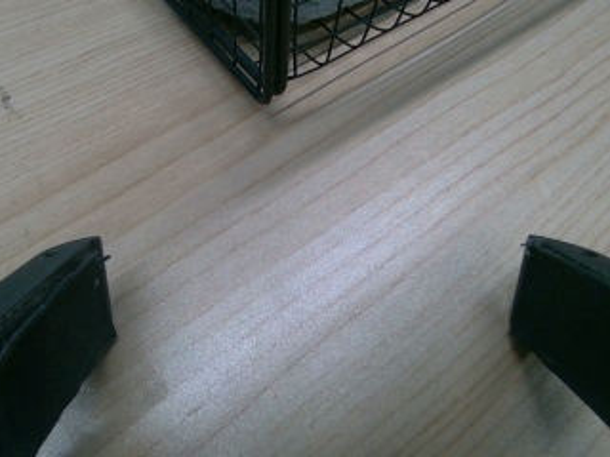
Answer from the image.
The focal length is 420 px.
- I want to know how far pixel (206, 221) is from the camera. Round it. Use a full sentence.
- The range from the camera to pixel (206, 221) is 0.11 m.
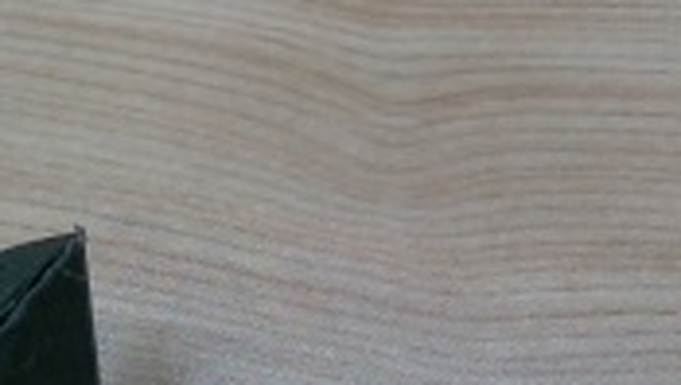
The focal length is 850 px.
- I want to know how far pixel (231, 371) is from the camera. Round it. Use a full sentence.
- The range from the camera to pixel (231, 371) is 0.10 m.
